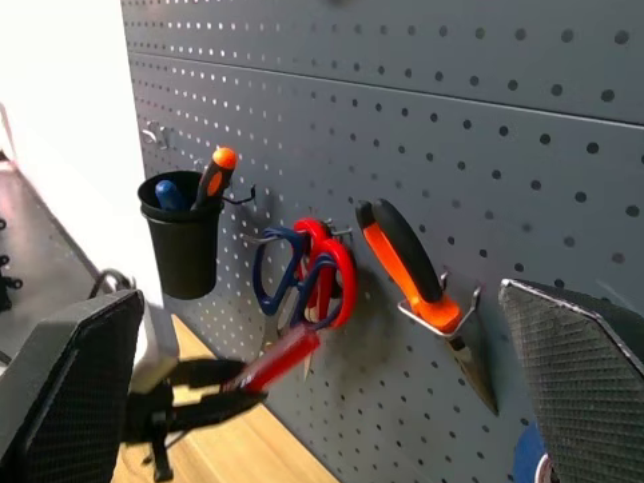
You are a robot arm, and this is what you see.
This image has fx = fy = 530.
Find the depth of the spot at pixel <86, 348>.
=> The depth is 0.072 metres.
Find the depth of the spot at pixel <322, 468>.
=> The depth is 0.564 metres.
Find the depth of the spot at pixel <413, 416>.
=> The depth is 0.412 metres.
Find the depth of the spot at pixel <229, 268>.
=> The depth is 0.620 metres.
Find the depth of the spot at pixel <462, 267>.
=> The depth is 0.329 metres.
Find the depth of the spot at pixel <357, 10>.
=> The depth is 0.349 metres.
